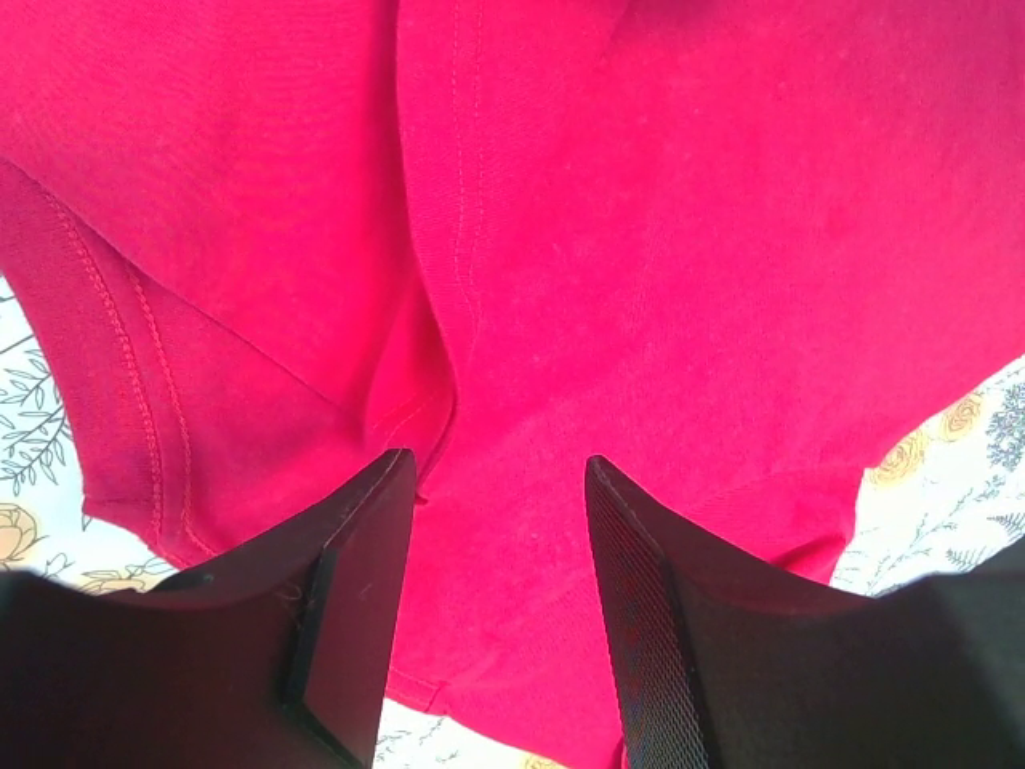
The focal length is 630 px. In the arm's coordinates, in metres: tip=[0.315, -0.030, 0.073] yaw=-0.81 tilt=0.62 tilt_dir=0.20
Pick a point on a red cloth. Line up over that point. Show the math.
Red cloth: pixel (702, 244)
Spot straight below the gripper: (441, 397)
Gap right in the image ≈ 0.096 m
Gap up in the image ≈ 0.040 m
Image right, in the arm's axes = (cos(yaw), sin(yaw)) = (cos(-0.81), sin(-0.81)) = (0.689, -0.724)
Image up, in the arm's axes = (-sin(yaw), cos(yaw)) = (0.724, 0.689)
Move = gap right × image right + gap up × image up = 0.096 × (0.689, -0.724) + 0.040 × (0.724, 0.689) = (0.095, -0.042) m
Goal = tip + move = (0.315, -0.030) + (0.095, -0.042) = (0.410, -0.072) m
Distance to move = √(0.095² + (-0.042)²) = 0.104 m
Already lined up (within 0.02 m)? 0.104 ≥ 0.02, so no
